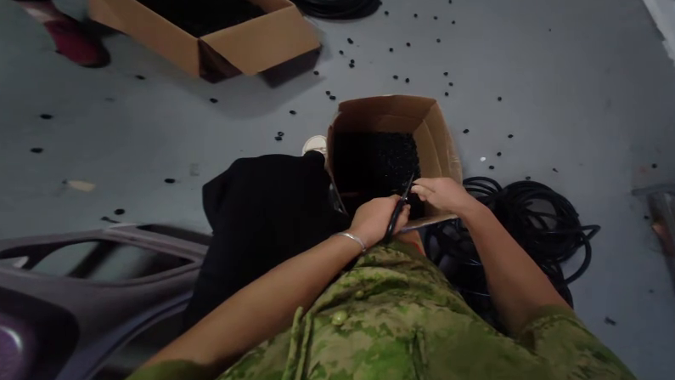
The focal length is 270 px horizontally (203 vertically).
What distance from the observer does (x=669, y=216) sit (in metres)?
0.817

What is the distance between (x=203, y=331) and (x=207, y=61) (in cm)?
96.0

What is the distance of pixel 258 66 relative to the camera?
0.959 metres

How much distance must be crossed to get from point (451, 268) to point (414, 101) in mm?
702

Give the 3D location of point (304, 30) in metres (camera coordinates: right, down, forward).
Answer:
(-0.117, -0.737, 0.918)

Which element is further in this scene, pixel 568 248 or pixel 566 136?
pixel 566 136

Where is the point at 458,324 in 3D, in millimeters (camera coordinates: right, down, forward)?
(94, 135, 211)

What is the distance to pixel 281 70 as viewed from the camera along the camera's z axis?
1.030m

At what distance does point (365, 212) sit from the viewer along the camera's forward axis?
446 mm

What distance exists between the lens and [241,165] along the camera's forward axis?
1.385ft

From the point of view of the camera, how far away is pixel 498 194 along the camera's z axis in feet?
2.821

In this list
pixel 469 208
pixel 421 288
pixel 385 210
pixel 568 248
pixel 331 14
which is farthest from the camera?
pixel 331 14

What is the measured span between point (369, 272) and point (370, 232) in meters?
0.068

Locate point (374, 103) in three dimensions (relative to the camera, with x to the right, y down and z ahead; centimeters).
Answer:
(9.1, -28.4, 64.5)

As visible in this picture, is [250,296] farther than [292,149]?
No

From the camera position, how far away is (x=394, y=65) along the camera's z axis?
102.7 cm

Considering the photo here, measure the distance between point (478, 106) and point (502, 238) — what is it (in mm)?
938

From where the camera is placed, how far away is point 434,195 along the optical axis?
41.8 centimetres

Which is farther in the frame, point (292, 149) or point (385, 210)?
point (292, 149)

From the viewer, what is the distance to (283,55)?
0.945m

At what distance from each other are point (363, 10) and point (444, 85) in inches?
23.15

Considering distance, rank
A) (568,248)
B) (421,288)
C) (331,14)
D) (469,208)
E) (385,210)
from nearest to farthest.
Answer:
(421,288) → (469,208) → (385,210) → (568,248) → (331,14)

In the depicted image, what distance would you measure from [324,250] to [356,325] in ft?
0.508
